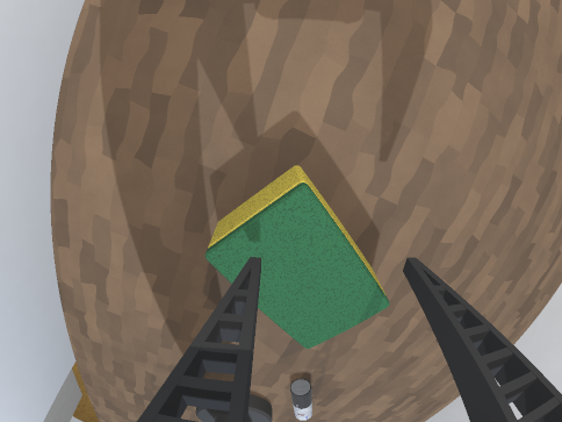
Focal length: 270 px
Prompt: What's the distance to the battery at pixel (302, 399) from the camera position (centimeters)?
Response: 21.9 centimeters

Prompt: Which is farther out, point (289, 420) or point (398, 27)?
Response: Point (289, 420)

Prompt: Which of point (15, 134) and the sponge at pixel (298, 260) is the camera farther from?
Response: Point (15, 134)

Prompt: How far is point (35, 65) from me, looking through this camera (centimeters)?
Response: 29.9 centimeters

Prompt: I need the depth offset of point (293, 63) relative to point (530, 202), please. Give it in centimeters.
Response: -3.9 centimeters

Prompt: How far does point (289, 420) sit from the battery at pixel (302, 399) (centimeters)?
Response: 11.3 centimeters

